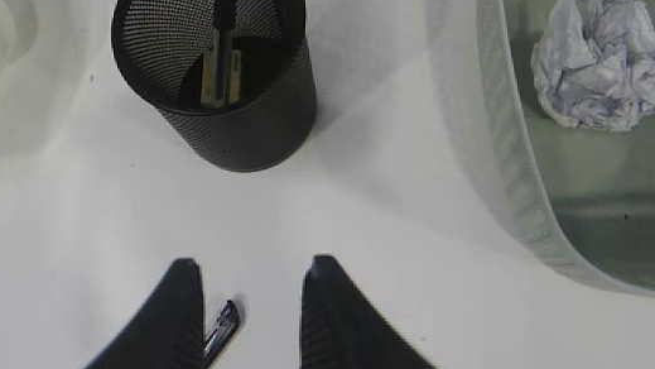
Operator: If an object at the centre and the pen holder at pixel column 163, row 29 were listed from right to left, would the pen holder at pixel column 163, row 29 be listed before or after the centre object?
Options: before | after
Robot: after
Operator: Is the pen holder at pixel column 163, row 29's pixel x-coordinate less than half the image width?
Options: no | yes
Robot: yes
